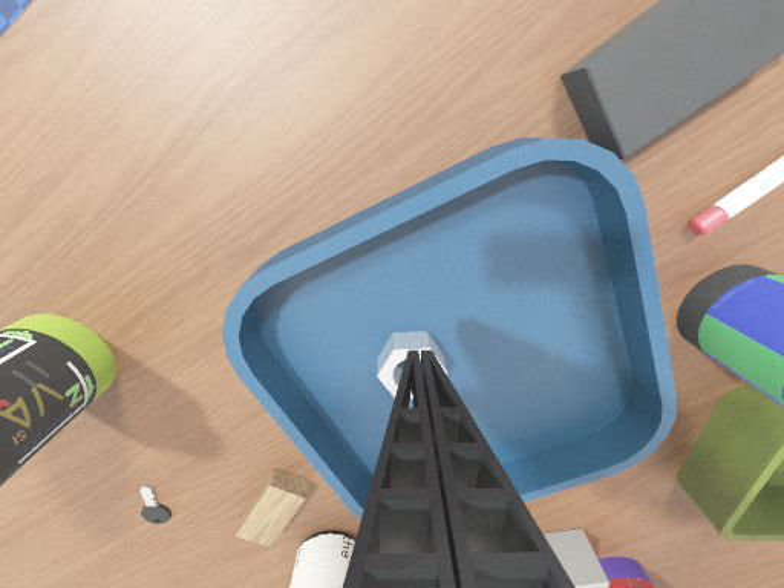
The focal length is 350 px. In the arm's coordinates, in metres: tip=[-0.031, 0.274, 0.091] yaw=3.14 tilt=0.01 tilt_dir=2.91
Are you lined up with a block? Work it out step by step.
Block: pixel (273, 507)
Spot straight below the gripper: (407, 285)
Gap right in the picture ≈ -0.088 m
Gap up in the picture ≈ -0.156 m
Picture right, in the arm's axes = (cos(yaw), sin(yaw)) = (cos(3.14), sin(3.14)) = (-1.000, 0.002)
Picture up, in the arm's axes = (-sin(yaw), cos(yaw)) = (-0.002, -1.000)
Move = gap right × picture right + gap up × picture up = -0.088 × (-1.000, 0.002) + (-0.156) × (-0.002, -1.000) = (0.088, 0.156) m
Goal = tip + move = (-0.031, 0.274) + (0.088, 0.156) = (0.057, 0.430) m
Length of the move = √(0.088² + 0.156²) = 0.179 m
Lined up (within 0.02 m)? 0.179 ≥ 0.02, so no
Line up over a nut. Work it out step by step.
Nut: pixel (398, 351)
Spot straight below the gripper: (407, 285)
Gap right in the picture ≈ -0.005 m
Gap up in the picture ≈ -0.029 m
Picture right, in the arm's axes = (cos(yaw), sin(yaw)) = (cos(3.14), sin(3.14)) = (-1.000, 0.002)
Picture up, in the arm's axes = (-sin(yaw), cos(yaw)) = (-0.002, -1.000)
Move = gap right × picture right + gap up × picture up = -0.005 × (-1.000, 0.002) + (-0.029) × (-0.002, -1.000) = (0.005, 0.029) m
Goal = tip + move = (-0.031, 0.274) + (0.005, 0.029) = (-0.026, 0.303) m
Length of the move = √(0.005² + 0.029²) = 0.029 m
Lined up before the move (within 0.02 m)? 0.029 ≥ 0.02, so no
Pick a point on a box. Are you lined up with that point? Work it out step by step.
Box: pixel (669, 66)
Spot straight below the gripper: (407, 285)
Gap right in the picture ≈ 0.092 m
Gap up in the picture ≈ 0.093 m
Picture right, in the arm's axes = (cos(yaw), sin(yaw)) = (cos(3.14), sin(3.14)) = (-1.000, 0.002)
Picture up, in the arm's axes = (-sin(yaw), cos(yaw)) = (-0.002, -1.000)
Move = gap right × picture right + gap up × picture up = 0.092 × (-1.000, 0.002) + 0.093 × (-0.002, -1.000) = (-0.092, -0.093) m
Goal = tip + move = (-0.031, 0.274) + (-0.092, -0.093) = (-0.123, 0.181) m
Length of the move = √((-0.092)² + (-0.093)²) = 0.131 m
Lined up (within 0.02 m)? 0.131 ≥ 0.02, so no
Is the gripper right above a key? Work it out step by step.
Key: pixel (153, 509)
Spot straight below the gripper: (407, 285)
Gap right in the picture ≈ -0.179 m
Gap up in the picture ≈ -0.173 m
Picture right, in the arm's axes = (cos(yaw), sin(yaw)) = (cos(3.14), sin(3.14)) = (-1.000, 0.002)
Picture up, in the arm's axes = (-sin(yaw), cos(yaw)) = (-0.002, -1.000)
Move = gap right × picture right + gap up × picture up = -0.179 × (-1.000, 0.002) + (-0.173) × (-0.002, -1.000) = (0.179, 0.173) m
Goal = tip + move = (-0.031, 0.274) + (0.179, 0.173) = (0.148, 0.447) m
Length of the move = √(0.179² + 0.173²) = 0.249 m
Lined up (within 0.02 m)? 0.249 ≥ 0.02, so no
